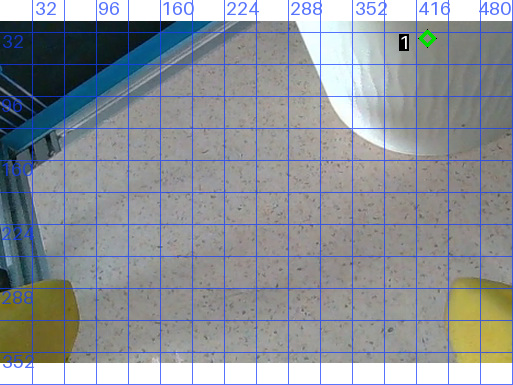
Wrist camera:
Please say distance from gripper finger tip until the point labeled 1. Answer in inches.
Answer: 8.4
